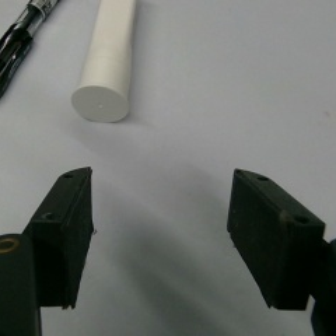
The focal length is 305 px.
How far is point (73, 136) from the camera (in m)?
0.148
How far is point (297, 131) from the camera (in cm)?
14.9
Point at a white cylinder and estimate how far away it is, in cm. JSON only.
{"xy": [108, 59], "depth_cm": 13.6}
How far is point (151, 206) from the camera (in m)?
0.133
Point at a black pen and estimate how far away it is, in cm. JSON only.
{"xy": [3, 59], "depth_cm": 15.7}
